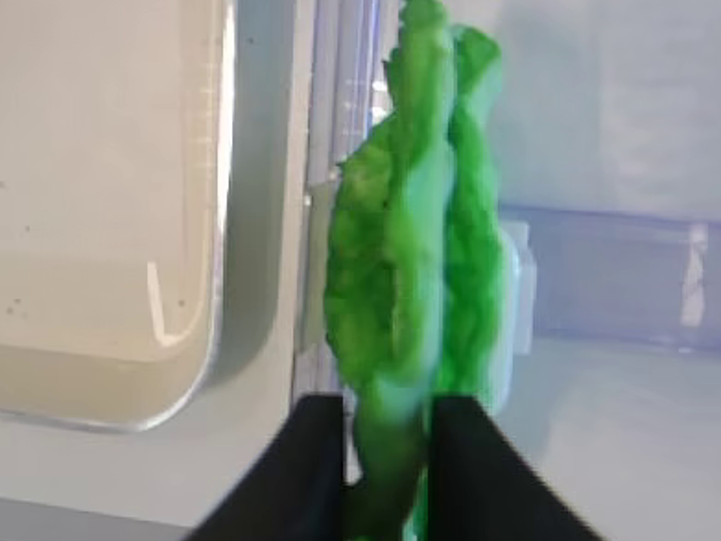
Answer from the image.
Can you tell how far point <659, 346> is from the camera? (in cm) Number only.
22.9
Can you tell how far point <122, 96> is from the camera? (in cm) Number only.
24.3
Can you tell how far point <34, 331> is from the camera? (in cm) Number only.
25.9
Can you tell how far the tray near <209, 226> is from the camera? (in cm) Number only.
24.2
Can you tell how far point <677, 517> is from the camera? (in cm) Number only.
23.8
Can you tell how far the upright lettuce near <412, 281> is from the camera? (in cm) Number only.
11.5
